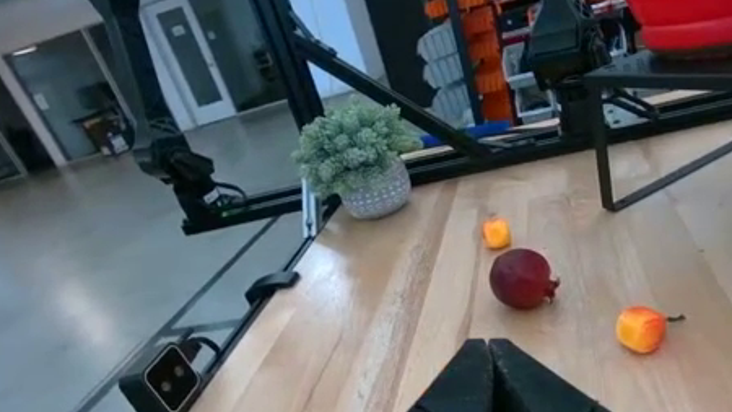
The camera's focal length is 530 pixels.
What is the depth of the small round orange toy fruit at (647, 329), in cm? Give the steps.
True span ≈ 2.8 cm
Endpoints: (642, 352), (652, 310)
Apparent span = √((652 − 642)² + (352 − 310)²) = 43 px
Depth = focal length × true span / apparent span = 530 × 2.8 / 43 = 34.5 cm
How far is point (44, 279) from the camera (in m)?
3.719
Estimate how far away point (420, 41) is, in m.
2.808
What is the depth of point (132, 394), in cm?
39.7
